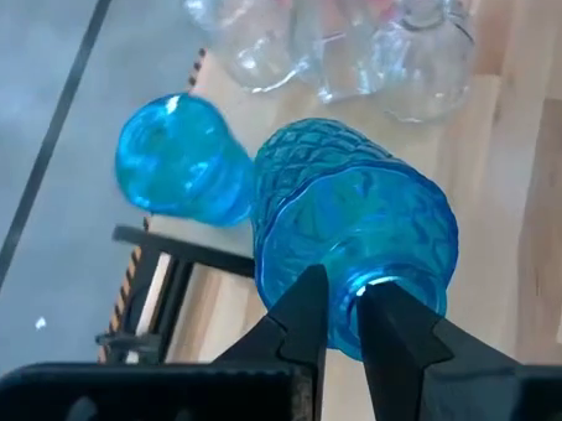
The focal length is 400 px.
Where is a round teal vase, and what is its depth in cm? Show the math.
Pixel: (177, 156)
Opposite edges: (176, 215), (199, 97)
Apparent span = √((199 − 176)² + (215 − 97)²) = 120 px
True span ≈ 6.7 cm
Depth = focal length × true span / apparent span = 400 × 6.7 / 120 = 22.3 cm
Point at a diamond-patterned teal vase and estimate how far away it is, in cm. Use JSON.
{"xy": [350, 224], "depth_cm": 10.6}
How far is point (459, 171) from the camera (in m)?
0.400
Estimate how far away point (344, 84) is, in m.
0.288
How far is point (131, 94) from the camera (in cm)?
162.4
